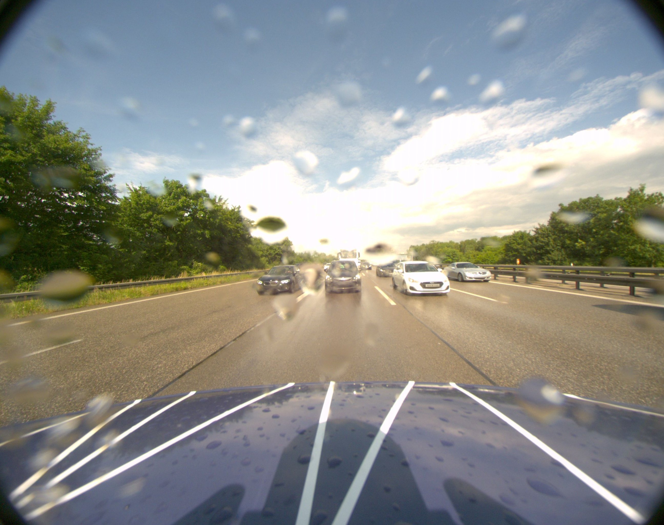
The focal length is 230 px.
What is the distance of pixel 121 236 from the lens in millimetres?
15482

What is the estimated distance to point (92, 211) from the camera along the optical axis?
12.7 meters

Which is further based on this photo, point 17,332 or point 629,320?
point 17,332

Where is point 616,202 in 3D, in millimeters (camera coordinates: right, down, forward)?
(39530, -8769, 32484)

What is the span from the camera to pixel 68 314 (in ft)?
28.8

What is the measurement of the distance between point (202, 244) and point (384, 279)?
65.6 feet

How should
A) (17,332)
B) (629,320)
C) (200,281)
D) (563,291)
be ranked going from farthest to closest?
(200,281), (563,291), (17,332), (629,320)

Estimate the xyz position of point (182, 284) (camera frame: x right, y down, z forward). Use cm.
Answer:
(-1035, 134, 1597)

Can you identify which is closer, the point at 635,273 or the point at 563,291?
the point at 635,273

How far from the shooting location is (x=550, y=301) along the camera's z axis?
834cm

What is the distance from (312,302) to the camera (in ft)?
32.0

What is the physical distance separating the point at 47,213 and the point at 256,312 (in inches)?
636

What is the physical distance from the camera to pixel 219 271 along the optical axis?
25280 millimetres

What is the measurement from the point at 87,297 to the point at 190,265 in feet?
40.4

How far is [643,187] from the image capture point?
93.6ft

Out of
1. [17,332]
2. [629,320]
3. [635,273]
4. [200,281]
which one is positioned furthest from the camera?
[200,281]

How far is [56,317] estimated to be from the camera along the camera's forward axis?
822 cm

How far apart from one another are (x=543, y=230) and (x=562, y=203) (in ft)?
17.0

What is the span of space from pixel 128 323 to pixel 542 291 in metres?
16.3

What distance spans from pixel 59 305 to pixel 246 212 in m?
23.0

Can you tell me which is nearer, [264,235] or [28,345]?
[28,345]

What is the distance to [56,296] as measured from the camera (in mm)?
9258

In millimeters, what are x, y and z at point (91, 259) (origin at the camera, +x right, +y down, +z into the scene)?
(-13639, -331, 13167)
